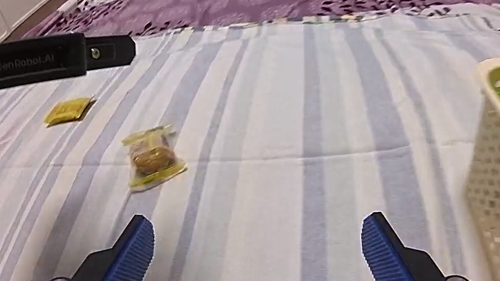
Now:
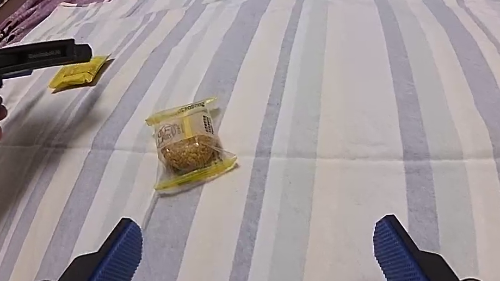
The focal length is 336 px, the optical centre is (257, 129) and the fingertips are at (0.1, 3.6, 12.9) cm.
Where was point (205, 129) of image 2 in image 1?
[163, 144]
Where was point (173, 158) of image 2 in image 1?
[141, 165]
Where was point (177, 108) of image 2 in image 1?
[144, 131]
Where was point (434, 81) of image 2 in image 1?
[336, 101]
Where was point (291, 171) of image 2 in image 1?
[223, 170]
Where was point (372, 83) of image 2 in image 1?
[287, 107]
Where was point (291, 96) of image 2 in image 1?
[227, 120]
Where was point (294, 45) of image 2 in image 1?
[233, 83]
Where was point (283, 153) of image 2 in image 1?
[217, 159]
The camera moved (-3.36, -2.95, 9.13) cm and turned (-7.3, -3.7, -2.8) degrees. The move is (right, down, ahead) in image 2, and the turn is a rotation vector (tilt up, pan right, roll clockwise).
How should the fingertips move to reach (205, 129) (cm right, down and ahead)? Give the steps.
Match in image 1: (163, 144)
Lens distortion: small
Without the rotation = (163, 144) rotated by (7.3, 3.7, 2.8) degrees = (186, 97)
Parallax in y = 97 - 129 = -32 px
Pixels from centre = 97 - 129 = -32 px
Depth = (focal length · move down - pixels from centre · move ahead) / parallax = (336 · (-2.95) - (-32) · 9.13) / (-32) = (-991.2 - (-292.16)) / (-32) = -699.04 / (-32) = 21.8 cm
Right of the camera = (x - centre x) · depth / focal length = (205 - 257) · 21.8 / 336 = -3.4 cm
Down from the camera = (y - centre y) · depth / focal length = (129 - 129) · 21.8 / 336 = 0.0 cm
Offset = (right, down, depth) - fingertips = (-3.4, 0.0, 21.8) - (0.1, 3.6, 12.9) = (-3.5, -3.6, 8.9) cm
Between the fingers? no
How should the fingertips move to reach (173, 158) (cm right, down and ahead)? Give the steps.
Match in image 1: (141, 165)
Lens distortion: small
Without the rotation = (141, 165) rotated by (7.3, 3.7, 2.8) degrees = (165, 117)
Parallax in y = 117 - 158 = -41 px
Pixels from centre = 117 - 129 = -12 px
Depth = (focal length · move down - pixels from centre · move ahead) / parallax = (336 · (-2.95) - (-12) · 9.13) / (-41) = (-991.2 - (-109.56)) / (-41) = -881.64 / (-41) = 21.5 cm
Right of the camera = (x - centre x) · depth / focal length = (173 - 257) · 21.5 / 336 = -5.4 cm
Down from the camera = (y - centre y) · depth / focal length = (158 - 129) · 21.5 / 336 = 1.9 cm
Offset = (right, down, depth) - fingertips = (-5.4, 1.9, 21.5) - (0.1, 3.6, 12.9) = (-5.5, -1.7, 8.6) cm
Between the fingers? no
